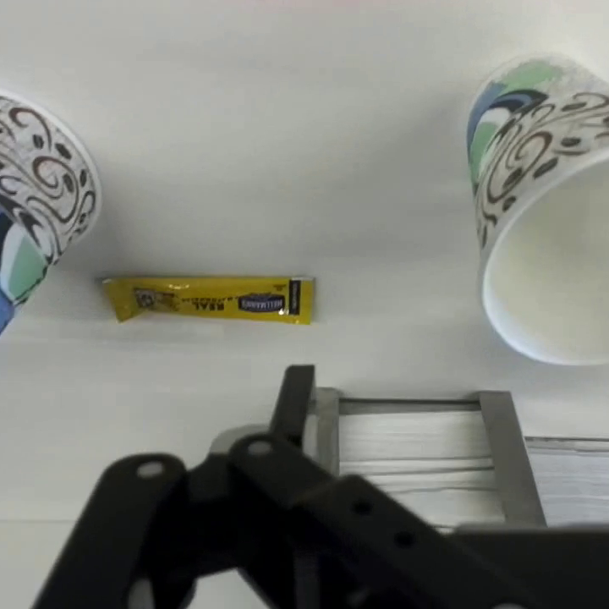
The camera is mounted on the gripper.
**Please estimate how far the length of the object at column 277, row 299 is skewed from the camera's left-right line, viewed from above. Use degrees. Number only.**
0

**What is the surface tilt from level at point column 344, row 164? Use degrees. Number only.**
0

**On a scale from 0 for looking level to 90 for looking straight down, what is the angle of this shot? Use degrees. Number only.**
49

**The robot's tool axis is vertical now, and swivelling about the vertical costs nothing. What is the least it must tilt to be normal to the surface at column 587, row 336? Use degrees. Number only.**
67

